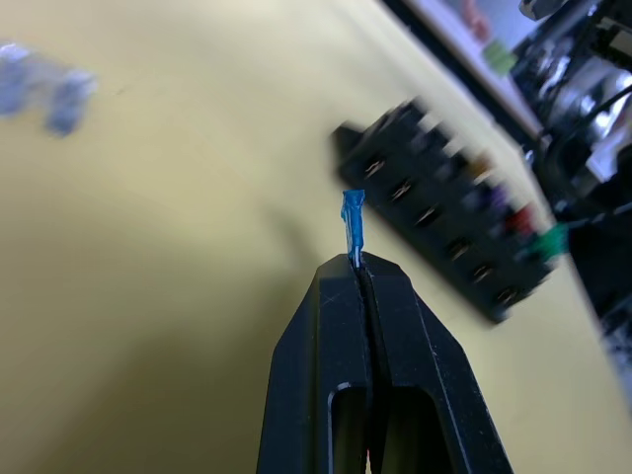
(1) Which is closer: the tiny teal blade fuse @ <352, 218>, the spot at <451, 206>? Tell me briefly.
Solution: the tiny teal blade fuse @ <352, 218>
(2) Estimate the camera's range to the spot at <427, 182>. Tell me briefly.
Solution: Roughly 165 mm.
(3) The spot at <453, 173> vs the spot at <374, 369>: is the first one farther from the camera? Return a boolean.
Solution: true
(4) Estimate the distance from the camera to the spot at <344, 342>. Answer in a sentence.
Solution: The spot at <344, 342> sits about 63 mm away.
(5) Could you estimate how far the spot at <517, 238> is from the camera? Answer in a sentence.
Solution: I'd say 175 mm.
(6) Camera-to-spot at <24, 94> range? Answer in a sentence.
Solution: Its depth is about 101 mm.
